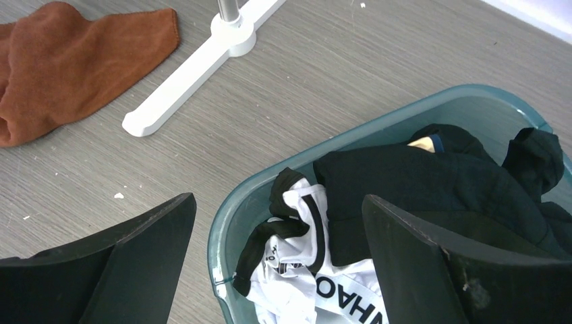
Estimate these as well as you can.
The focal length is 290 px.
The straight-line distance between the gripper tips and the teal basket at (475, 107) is 27.8 cm.
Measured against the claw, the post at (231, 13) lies left.
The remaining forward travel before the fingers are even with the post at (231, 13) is 28.4 cm.
